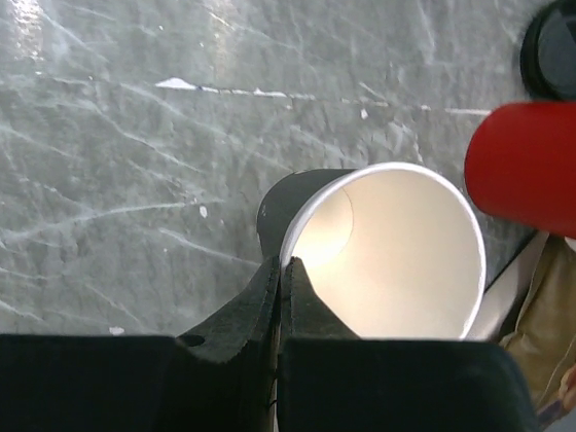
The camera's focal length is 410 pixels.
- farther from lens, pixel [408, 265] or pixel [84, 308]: pixel [84, 308]
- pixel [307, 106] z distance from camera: 29.7cm
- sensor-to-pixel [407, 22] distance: 30.5cm
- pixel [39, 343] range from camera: 3.5cm
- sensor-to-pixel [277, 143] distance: 29.6cm
